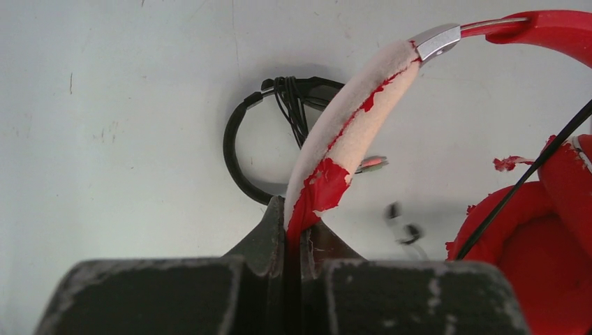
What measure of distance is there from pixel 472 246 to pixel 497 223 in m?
0.018

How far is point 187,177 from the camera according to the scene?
0.399 metres

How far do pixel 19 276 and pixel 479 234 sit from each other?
48.5 cm

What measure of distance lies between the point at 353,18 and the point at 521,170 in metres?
0.396

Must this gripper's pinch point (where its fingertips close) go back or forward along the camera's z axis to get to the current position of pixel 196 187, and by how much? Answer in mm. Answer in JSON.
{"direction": "forward", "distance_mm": 253}

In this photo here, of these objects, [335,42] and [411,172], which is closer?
[335,42]

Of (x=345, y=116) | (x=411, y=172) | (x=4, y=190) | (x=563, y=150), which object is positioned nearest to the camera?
(x=345, y=116)

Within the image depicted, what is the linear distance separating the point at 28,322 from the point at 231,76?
394 mm

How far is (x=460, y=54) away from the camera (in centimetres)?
49.5

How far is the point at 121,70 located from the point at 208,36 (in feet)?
0.392

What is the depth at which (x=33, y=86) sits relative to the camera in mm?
358

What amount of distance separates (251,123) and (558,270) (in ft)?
1.157

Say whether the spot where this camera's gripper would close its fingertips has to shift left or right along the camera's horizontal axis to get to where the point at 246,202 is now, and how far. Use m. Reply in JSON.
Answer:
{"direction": "left", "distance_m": 0.070}

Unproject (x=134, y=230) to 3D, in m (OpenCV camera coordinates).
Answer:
(-0.211, 0.080, 0.385)

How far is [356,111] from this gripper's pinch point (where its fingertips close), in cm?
7.0

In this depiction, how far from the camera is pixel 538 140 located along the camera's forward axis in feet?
1.754

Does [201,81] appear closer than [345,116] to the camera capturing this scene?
No

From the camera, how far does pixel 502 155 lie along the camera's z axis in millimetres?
517

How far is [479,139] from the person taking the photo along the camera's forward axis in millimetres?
505

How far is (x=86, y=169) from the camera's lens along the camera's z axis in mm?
372

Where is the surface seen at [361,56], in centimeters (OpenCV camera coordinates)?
(9.7, -17.0, 45.4)

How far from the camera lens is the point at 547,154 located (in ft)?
0.479

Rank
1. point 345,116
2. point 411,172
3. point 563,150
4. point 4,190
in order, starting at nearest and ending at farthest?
point 345,116
point 563,150
point 4,190
point 411,172

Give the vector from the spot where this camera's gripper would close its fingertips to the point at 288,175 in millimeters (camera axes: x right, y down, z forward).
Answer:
(-11, -8, 281)

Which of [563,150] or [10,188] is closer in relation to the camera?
[563,150]

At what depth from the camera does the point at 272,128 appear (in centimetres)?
42.4

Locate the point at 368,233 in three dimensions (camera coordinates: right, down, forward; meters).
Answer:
(0.109, 0.100, 0.460)
